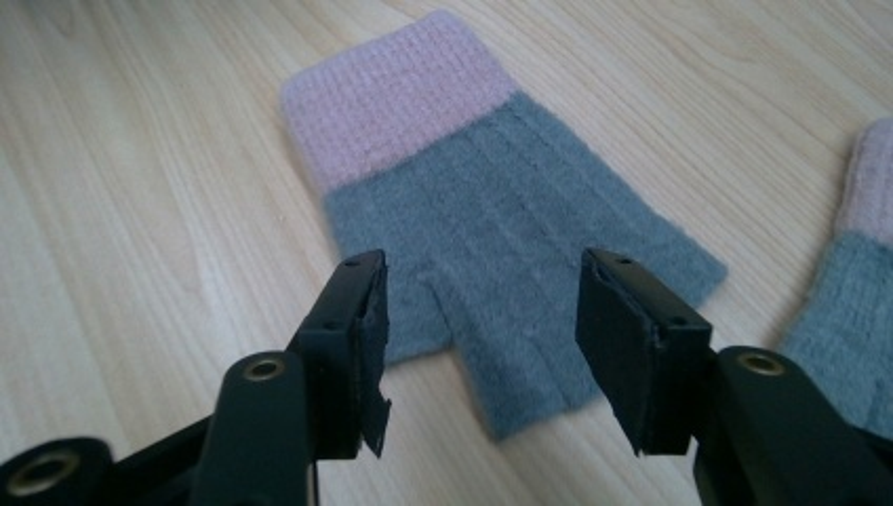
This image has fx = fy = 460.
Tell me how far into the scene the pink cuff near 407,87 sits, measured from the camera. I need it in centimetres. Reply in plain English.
The range from the camera to the pink cuff near 407,87 is 19.0 centimetres.
